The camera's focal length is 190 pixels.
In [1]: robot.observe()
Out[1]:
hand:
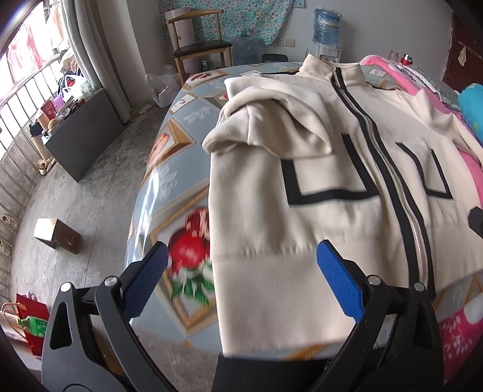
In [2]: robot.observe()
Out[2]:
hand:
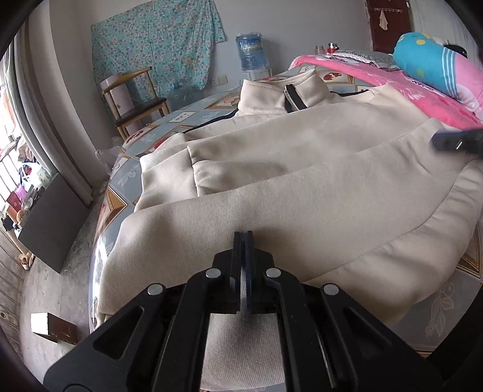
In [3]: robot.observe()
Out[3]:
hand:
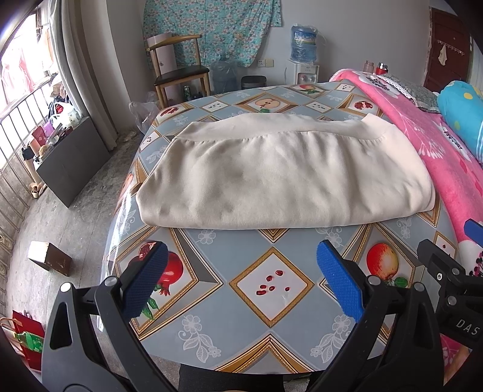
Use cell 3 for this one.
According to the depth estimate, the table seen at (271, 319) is 15.5 cm from the camera.
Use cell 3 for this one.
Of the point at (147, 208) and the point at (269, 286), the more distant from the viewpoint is the point at (147, 208).
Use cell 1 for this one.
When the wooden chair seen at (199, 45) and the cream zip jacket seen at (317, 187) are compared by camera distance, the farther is the wooden chair.
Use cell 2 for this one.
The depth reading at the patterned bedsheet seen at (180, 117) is 42.1 cm.
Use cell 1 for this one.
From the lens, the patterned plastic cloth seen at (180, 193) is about 21.5 cm away.
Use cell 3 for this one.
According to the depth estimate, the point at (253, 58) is 146.4 cm from the camera.
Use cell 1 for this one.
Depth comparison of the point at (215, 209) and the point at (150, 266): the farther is the point at (215, 209).
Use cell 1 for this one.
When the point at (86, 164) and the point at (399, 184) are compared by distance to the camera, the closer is the point at (399, 184).
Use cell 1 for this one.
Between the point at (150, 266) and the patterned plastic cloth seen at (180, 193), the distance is 13.9 cm.
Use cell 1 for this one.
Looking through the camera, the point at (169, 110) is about 36.5 cm away.
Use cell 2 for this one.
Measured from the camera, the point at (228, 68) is 159.9 cm away.
